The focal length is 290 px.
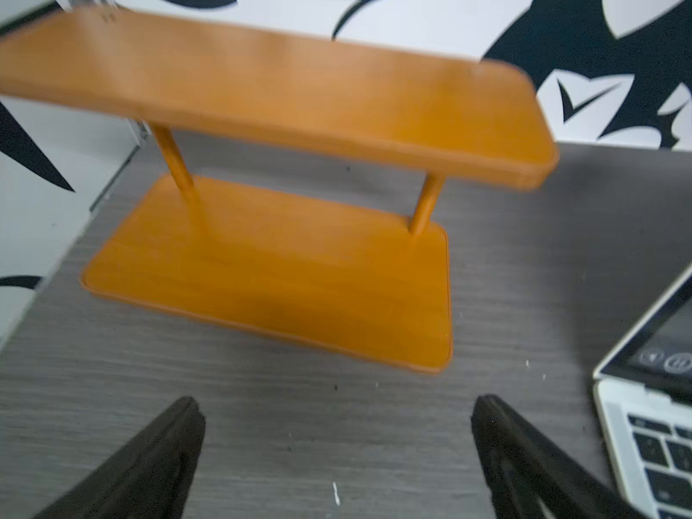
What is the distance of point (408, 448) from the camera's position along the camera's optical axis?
18.7cm

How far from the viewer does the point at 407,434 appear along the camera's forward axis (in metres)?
0.191

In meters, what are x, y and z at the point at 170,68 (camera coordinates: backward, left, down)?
(-0.140, 0.090, -0.091)

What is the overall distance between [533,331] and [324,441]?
0.587ft

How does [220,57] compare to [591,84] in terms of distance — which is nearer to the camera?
[220,57]

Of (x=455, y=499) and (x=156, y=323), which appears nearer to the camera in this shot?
(x=455, y=499)

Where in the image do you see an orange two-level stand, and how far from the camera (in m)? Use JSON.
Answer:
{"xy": [267, 278], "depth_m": 0.230}

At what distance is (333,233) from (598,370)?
21.4cm

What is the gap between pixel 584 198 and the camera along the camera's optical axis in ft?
1.130

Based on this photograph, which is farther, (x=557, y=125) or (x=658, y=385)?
(x=557, y=125)

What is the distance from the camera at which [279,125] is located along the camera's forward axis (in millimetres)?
122

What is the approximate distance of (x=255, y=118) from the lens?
0.124 meters

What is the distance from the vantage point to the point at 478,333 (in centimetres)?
23.4

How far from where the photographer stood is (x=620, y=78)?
14.77 inches

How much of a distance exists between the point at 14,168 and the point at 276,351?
12.30 inches

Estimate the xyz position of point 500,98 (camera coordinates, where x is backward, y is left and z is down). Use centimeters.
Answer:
(-15.3, -8.0, -7.9)

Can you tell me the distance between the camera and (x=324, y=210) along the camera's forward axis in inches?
10.89

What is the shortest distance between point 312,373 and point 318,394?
0.043ft
